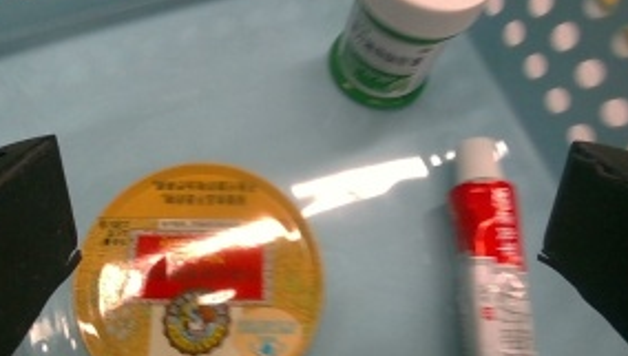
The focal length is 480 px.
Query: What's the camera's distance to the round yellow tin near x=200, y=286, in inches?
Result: 5.0 inches.
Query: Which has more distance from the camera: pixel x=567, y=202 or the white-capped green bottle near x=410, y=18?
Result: The white-capped green bottle near x=410, y=18.
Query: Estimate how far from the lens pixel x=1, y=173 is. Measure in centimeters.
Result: 6.4 centimeters.
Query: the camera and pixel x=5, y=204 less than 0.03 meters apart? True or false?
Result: False.
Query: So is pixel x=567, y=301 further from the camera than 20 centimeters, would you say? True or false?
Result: False.
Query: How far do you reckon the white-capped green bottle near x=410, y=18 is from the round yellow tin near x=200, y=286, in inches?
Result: 3.8 inches.
